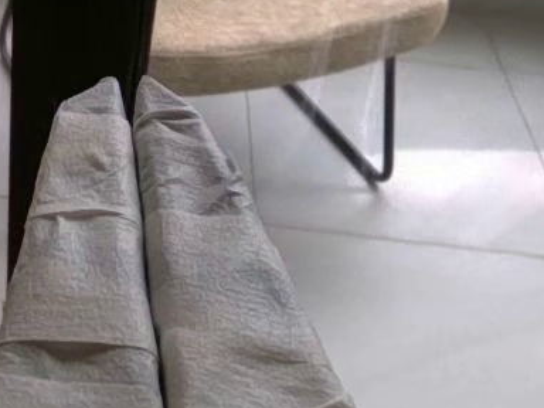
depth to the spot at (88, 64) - 0.585 m
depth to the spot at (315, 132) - 1.912 m
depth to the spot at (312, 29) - 1.489 m
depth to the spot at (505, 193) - 1.870 m
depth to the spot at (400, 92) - 2.038 m
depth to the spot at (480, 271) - 1.720 m
